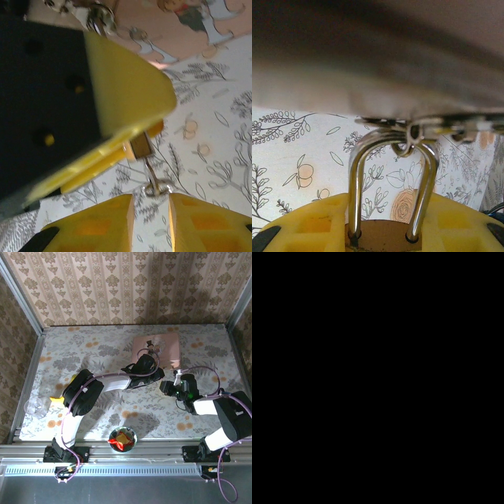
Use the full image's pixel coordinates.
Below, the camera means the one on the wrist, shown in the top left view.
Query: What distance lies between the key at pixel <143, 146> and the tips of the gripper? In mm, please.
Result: 31 millimetres
